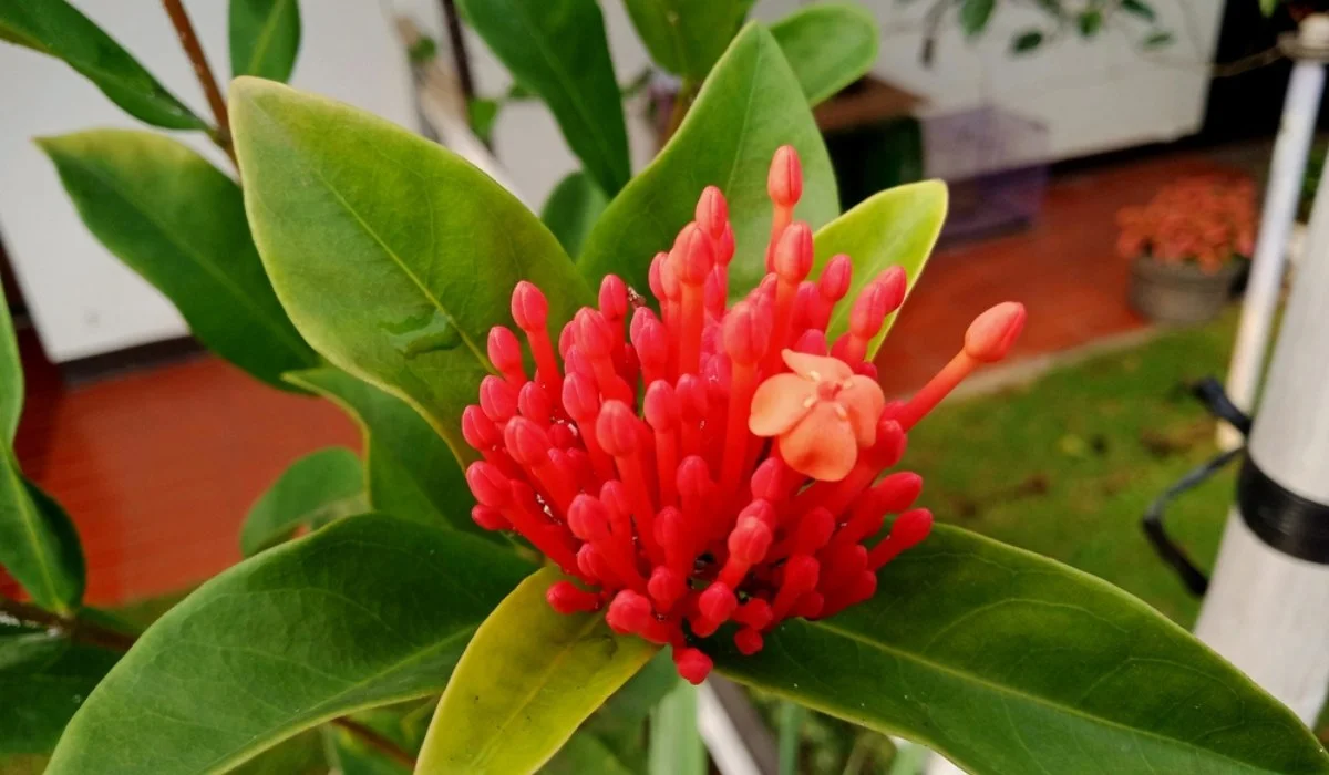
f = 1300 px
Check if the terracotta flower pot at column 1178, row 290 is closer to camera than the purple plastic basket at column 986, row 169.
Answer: yes
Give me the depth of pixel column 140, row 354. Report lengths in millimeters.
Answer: 3007
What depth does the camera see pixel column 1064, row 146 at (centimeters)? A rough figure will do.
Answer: 368
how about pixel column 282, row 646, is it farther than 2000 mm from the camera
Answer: no
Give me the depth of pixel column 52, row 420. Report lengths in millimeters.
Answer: 2786
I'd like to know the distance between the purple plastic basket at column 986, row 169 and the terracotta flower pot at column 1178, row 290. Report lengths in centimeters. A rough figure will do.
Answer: 64
